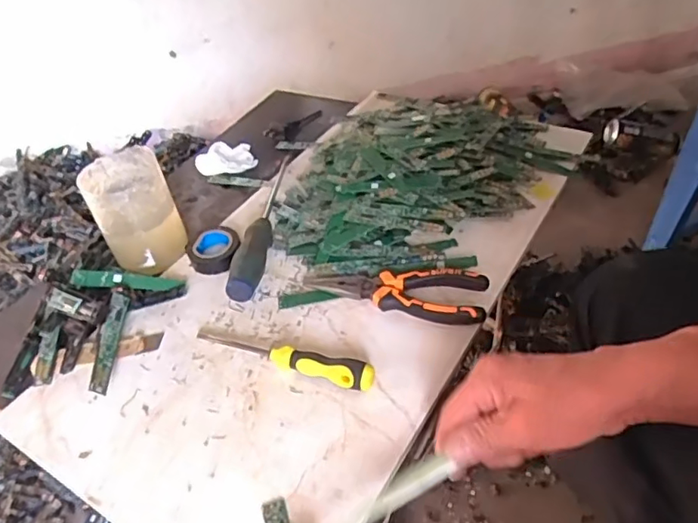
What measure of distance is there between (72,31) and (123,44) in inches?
4.04

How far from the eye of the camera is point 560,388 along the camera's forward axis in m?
0.339

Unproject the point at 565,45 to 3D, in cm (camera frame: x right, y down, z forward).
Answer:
(45.7, -45.6, 119.9)

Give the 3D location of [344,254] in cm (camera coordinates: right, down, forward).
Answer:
(-0.4, -0.7, 53.7)

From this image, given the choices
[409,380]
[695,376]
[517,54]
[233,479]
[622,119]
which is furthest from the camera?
[517,54]

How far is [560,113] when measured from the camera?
1236 millimetres

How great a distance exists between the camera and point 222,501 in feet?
1.245

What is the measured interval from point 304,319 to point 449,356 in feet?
0.421

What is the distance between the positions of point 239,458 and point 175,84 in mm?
1064

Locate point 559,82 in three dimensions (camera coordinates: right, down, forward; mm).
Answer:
(453, -386, 1223)

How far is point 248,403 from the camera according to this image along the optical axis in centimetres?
43.5

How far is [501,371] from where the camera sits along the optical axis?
364 millimetres

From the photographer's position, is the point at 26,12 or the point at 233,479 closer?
the point at 233,479

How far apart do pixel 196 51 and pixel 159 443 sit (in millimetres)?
1011

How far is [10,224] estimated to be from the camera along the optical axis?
122.7 centimetres

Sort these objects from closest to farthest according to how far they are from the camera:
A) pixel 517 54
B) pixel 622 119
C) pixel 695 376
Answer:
pixel 695 376, pixel 622 119, pixel 517 54

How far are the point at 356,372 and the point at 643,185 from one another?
0.943m

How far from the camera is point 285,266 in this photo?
54.2 cm

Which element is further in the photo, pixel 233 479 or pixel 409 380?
pixel 409 380

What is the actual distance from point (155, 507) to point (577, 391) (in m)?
0.282

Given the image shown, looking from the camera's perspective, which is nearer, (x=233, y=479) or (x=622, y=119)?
(x=233, y=479)

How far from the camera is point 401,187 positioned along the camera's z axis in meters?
0.557

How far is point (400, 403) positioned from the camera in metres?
0.423
